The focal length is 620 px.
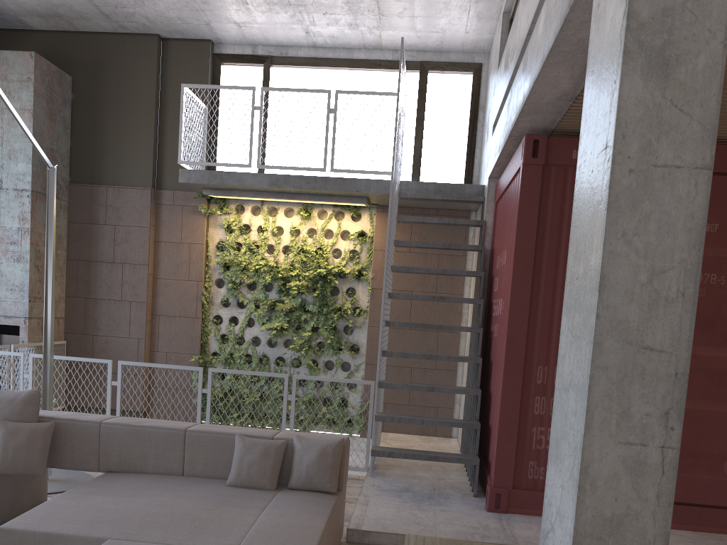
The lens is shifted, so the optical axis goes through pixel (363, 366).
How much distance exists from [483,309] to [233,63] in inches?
189

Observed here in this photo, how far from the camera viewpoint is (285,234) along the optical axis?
8458 millimetres

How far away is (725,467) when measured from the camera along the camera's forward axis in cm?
504

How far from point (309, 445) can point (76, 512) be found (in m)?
1.45

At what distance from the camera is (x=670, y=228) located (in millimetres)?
2126

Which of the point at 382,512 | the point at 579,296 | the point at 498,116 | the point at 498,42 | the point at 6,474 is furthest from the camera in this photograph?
the point at 498,42

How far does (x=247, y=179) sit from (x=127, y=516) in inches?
197

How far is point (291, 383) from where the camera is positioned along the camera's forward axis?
8.50 meters

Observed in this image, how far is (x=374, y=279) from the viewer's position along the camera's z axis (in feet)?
27.0

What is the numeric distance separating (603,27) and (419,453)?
12.8ft

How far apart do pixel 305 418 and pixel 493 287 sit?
132 inches

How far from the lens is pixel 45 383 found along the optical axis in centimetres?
542

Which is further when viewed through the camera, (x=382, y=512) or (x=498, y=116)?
(x=498, y=116)

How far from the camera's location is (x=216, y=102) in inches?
330

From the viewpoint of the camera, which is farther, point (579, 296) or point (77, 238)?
point (77, 238)

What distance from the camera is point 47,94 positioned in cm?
780

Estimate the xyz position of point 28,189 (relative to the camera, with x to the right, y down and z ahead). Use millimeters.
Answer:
(-4120, -2168, 7647)

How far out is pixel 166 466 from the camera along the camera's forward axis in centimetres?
436

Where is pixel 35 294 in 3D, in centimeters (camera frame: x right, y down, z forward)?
(-416, -90, 788)

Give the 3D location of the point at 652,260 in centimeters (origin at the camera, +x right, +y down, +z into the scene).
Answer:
(99, -36, 214)

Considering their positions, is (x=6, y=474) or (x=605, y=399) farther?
(x=6, y=474)

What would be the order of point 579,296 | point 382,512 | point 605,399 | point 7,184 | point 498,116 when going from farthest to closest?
point 7,184 > point 498,116 > point 382,512 > point 579,296 > point 605,399

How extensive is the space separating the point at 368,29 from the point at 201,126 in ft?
8.02
